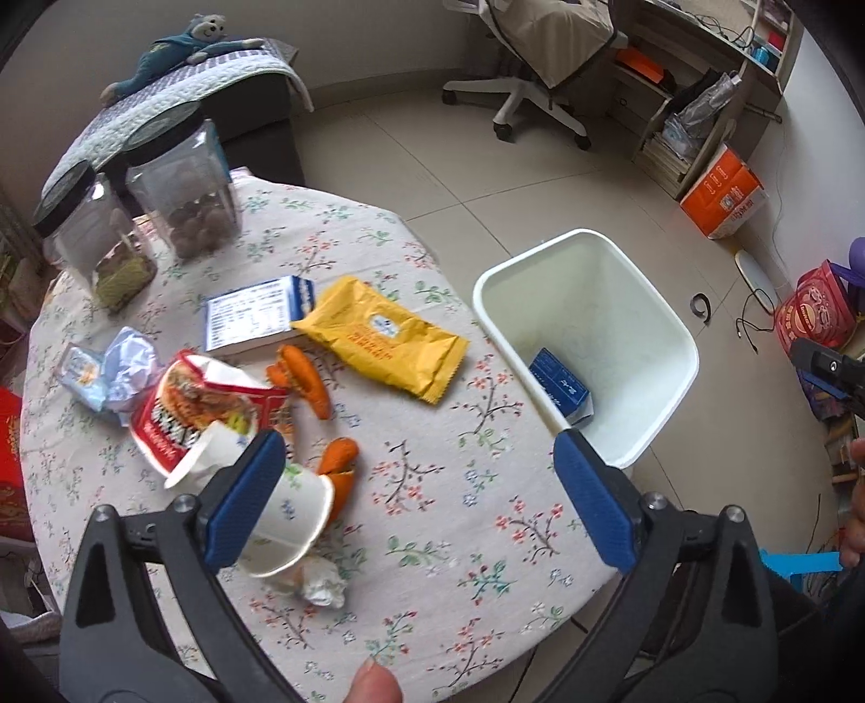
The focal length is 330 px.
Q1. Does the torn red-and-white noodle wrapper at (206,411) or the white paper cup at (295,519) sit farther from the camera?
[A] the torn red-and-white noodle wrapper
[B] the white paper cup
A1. A

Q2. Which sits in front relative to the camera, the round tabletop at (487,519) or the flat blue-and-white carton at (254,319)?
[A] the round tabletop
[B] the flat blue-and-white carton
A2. A

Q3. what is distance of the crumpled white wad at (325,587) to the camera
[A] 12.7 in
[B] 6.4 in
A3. B

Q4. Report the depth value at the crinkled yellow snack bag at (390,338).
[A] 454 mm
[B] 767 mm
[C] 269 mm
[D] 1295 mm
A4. C

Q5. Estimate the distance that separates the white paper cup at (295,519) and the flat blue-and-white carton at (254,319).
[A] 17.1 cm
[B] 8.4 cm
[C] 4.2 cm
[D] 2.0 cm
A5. A

